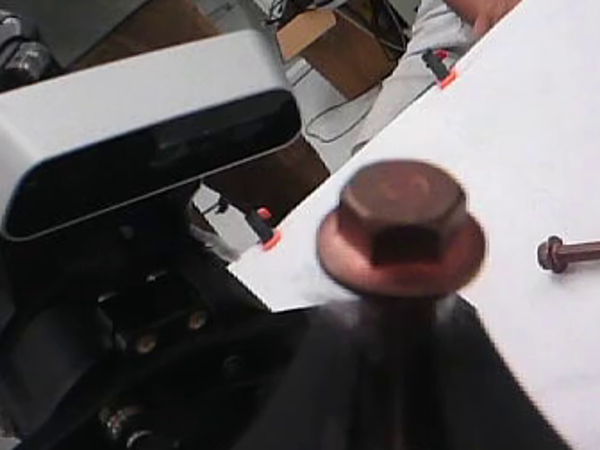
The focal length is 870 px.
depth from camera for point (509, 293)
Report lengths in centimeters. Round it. Looks like 45 centimeters.
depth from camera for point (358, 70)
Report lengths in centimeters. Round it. Looks like 184 centimeters.
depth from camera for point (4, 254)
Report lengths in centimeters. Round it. Looks like 18 centimeters.
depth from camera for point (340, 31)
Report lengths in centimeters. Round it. Looks like 179 centimeters.
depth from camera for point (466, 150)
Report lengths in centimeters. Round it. Looks like 56 centimeters.
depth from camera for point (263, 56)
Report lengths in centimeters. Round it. Looks like 17 centimeters.
